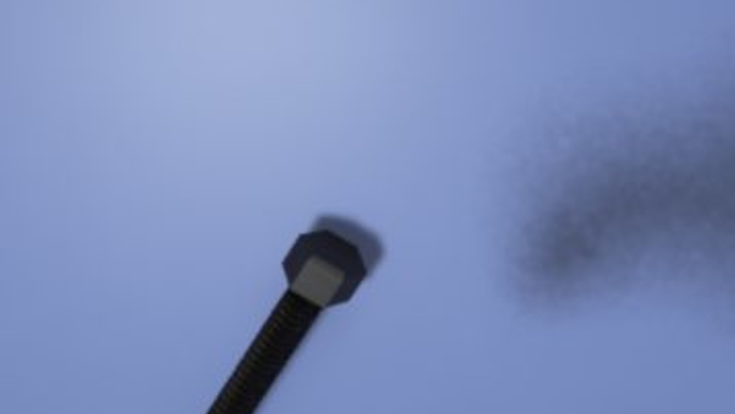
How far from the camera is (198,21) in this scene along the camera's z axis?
0.18 metres

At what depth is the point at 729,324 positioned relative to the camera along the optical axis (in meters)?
0.19

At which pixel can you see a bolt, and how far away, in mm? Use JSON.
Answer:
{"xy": [311, 287], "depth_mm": 187}

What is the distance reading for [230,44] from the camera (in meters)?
0.18

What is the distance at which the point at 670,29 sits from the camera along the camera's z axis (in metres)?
0.17

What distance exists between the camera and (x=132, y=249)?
20.5cm

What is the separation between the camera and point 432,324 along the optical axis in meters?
0.20

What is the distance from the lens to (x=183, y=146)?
0.19 meters

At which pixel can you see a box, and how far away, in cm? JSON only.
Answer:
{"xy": [376, 64], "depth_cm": 18.0}
